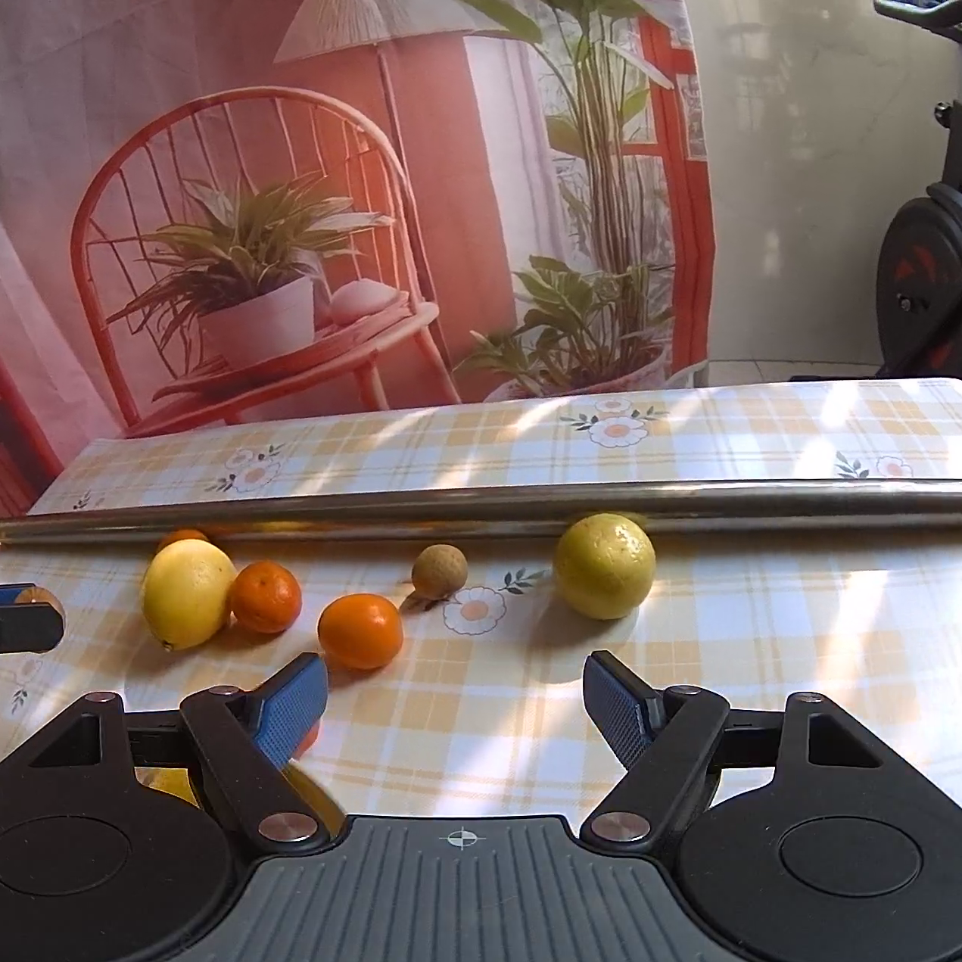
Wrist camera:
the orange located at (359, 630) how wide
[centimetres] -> It measures about 4.0 centimetres.
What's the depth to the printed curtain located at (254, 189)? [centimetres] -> Close to 51.2 centimetres.
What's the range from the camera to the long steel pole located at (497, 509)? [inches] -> Roughly 11.4 inches from the viewpoint.
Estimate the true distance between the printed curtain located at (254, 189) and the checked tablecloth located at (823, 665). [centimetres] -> Roughly 65.5 centimetres.
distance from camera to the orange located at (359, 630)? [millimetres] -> Close to 248 millimetres.
